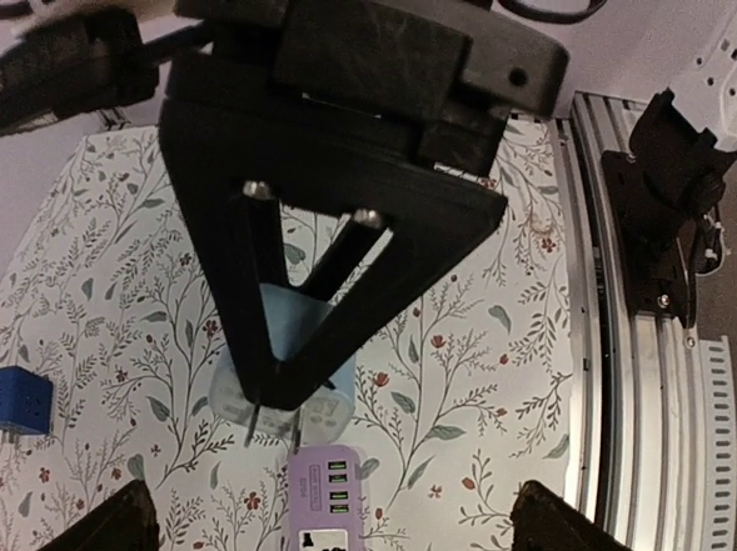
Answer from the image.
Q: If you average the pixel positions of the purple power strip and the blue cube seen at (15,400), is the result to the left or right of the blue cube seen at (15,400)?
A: right
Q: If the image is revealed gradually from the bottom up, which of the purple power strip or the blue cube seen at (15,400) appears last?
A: the blue cube
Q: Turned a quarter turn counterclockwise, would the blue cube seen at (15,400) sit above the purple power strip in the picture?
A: no
